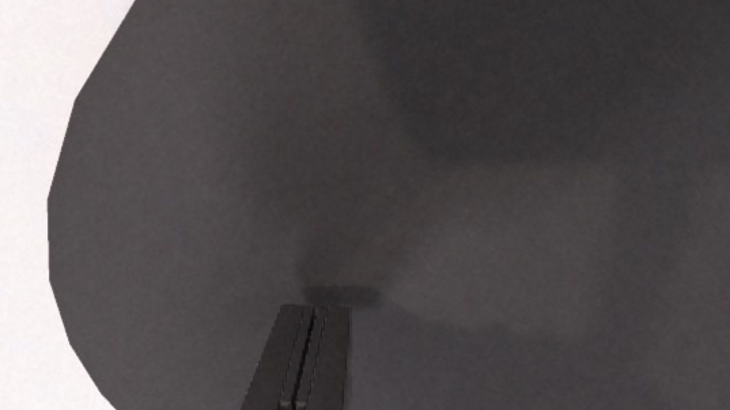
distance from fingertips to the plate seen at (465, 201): 2 inches
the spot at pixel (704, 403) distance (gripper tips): 5 inches
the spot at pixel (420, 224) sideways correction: Right by 1 inch
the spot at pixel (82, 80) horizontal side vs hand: Left
